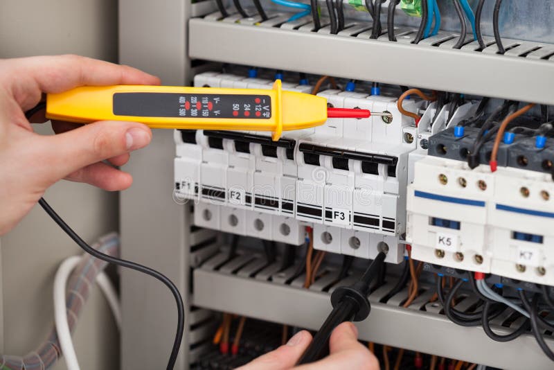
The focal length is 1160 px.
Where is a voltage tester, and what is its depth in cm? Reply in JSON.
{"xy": [199, 107], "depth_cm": 67.4}
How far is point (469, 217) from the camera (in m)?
0.661
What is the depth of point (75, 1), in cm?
78.1
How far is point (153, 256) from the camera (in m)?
0.803
